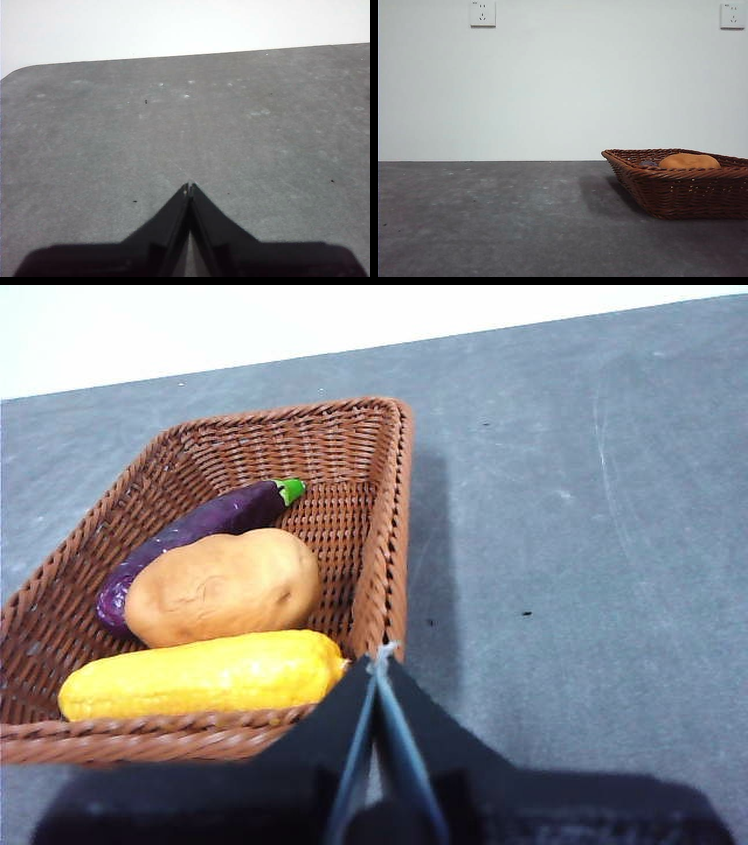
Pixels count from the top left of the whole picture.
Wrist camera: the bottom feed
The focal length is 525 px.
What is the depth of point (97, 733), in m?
0.189
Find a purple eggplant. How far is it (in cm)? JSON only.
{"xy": [200, 527], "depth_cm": 30.7}
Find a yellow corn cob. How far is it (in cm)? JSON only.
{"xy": [200, 676], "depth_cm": 22.0}
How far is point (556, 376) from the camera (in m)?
0.527
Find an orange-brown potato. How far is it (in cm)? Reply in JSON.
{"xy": [223, 586], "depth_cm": 24.0}
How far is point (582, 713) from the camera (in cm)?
23.7
